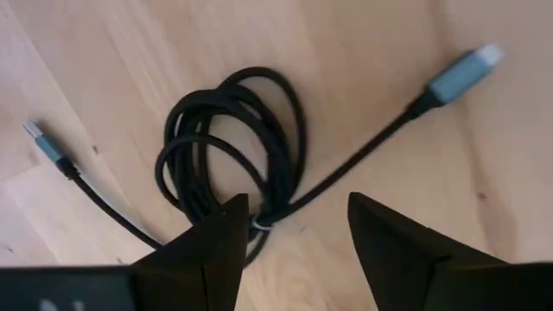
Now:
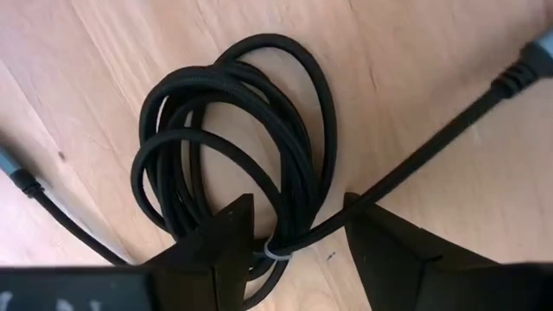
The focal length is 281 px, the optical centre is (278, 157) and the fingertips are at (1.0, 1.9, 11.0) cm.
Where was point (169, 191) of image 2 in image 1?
[183, 181]
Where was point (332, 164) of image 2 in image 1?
[302, 158]
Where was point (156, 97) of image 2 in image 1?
[177, 112]
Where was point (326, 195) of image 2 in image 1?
[298, 181]
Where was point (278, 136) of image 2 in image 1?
[267, 143]
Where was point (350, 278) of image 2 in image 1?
[318, 247]
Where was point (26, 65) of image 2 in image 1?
[70, 76]
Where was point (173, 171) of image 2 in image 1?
[185, 162]
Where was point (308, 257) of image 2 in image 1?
[286, 229]
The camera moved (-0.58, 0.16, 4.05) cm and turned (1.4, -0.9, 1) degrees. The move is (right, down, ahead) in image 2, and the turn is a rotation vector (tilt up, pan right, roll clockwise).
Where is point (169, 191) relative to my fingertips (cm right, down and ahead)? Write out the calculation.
Match in image 1: (183, 181)
Lens distortion: small
Without the rotation = (183, 181) rotated by (-1.4, 0.9, -1) degrees = (188, 189)
Shift in x = 188 − 169 = 19 px
Pixels from centre = 188 − 278 = -90 px
Depth = (focal length × move right − pixels from centre × move ahead) ÷ shift = (281 × (-0.58) − (-90) × 4.05) ÷ 19 = (-162.98 − (-364.5)) ÷ 19 = 201.52 ÷ 19 = 10.6 cm
Right of the camera = (x − centre x) × depth ÷ focal length = (169 − 278) × 10.6 ÷ 281 = -4.1 cm
Down from the camera = (y − centre y) × depth ÷ focal length = (191 − 157) × 10.6 ÷ 281 = 1.3 cm
Offset = (right, down, depth) − fingertips = (-4.1, 1.3, 10.6) − (1.0, 1.9, 11.0) = (-5.1, -0.6, -0.4) cm
Between the fingers? no
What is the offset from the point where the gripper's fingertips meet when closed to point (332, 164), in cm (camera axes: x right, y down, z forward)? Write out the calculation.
Match in image 1: (302, 158)
Lens distortion: small
Without the rotation = (302, 158) rotated by (-1.4, 0.9, -1) degrees = (307, 164)
Shift in x = 307 − 332 = -25 px
Pixels from centre = 307 − 278 = 29 px
Depth = (focal length × move right − pixels from centre × move ahead) ÷ shift = (281 × (-0.58) − 29 × 4.05) ÷ (-25) = (-162.98 − 117.45) ÷ (-25) = -280.43 ÷ (-25) = 11.2 cm
Right of the camera = (x − centre x) × depth ÷ focal length = (332 − 278) × 11.2 ÷ 281 = 2.2 cm
Down from the camera = (y − centre y) × depth ÷ focal length = (164 − 157) × 11.2 ÷ 281 = 0.3 cm
Offset = (right, down, depth) − fingertips = (2.2, 0.3, 11.2) − (1.0, 1.9, 11.0) = (1.2, -1.6, 0.2) cm
Between the fingers? maybe
